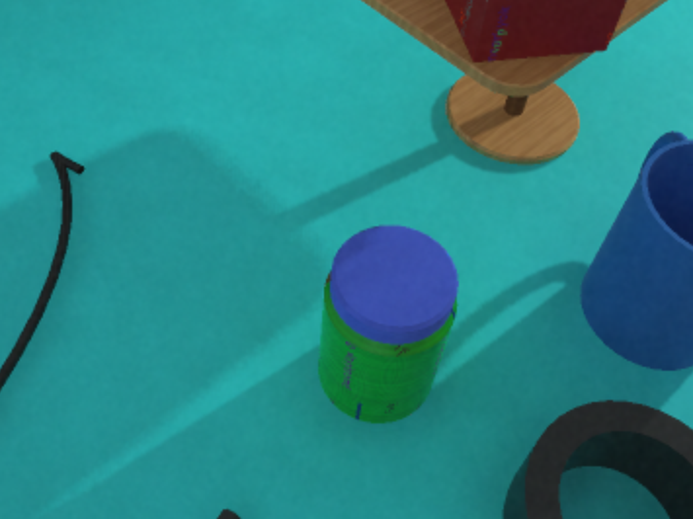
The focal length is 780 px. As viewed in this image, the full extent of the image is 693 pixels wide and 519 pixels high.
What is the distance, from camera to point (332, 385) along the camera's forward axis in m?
0.42

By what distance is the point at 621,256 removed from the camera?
1.417 feet

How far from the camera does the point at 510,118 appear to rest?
0.57 metres

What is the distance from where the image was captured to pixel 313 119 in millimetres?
569

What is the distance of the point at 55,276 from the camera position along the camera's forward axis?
47.2cm

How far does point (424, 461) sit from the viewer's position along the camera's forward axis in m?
0.43

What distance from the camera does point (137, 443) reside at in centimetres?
42.4

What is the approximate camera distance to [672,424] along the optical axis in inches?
15.63

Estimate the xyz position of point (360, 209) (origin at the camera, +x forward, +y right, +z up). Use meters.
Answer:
(0.524, 0.009, 0.034)

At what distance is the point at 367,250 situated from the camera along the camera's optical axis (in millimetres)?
378

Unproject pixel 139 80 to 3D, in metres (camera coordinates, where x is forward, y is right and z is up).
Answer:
(0.580, -0.156, 0.134)

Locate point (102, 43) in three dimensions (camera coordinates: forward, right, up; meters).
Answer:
(0.601, -0.191, 0.169)
